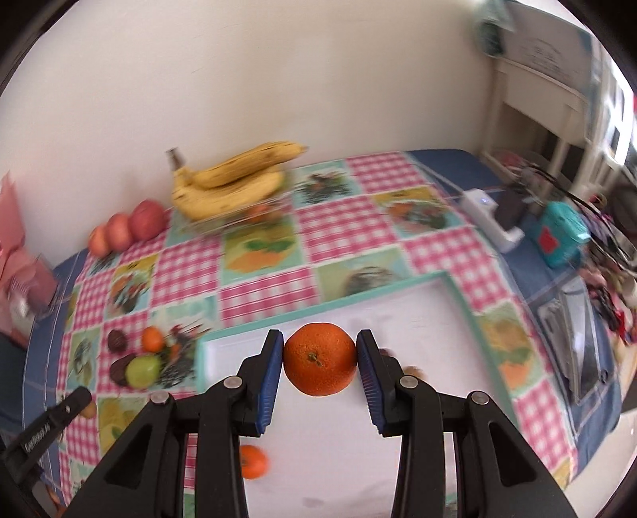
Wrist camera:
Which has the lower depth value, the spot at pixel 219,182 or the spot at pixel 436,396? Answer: spot at pixel 436,396
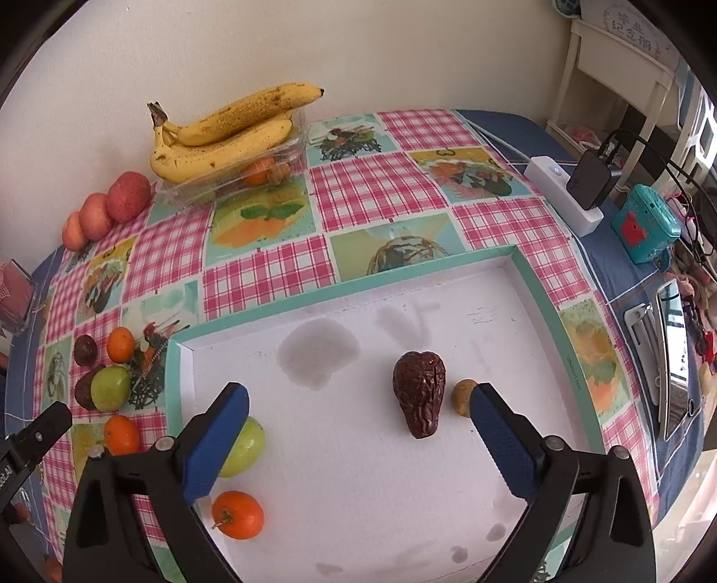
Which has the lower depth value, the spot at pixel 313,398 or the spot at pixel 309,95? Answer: spot at pixel 313,398
